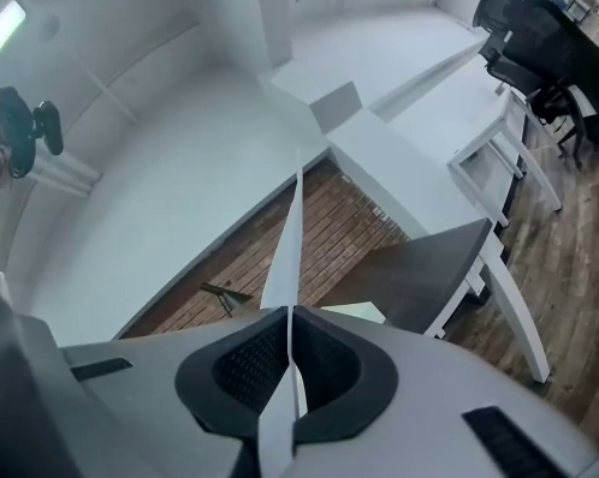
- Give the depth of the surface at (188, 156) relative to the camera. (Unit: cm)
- 110.7 centimetres.
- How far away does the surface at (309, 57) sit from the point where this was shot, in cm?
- 122.4 centimetres.
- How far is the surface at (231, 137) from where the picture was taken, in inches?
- 43.9 inches.
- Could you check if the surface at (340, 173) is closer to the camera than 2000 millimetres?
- Yes.
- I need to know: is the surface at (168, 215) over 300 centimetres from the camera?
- No.
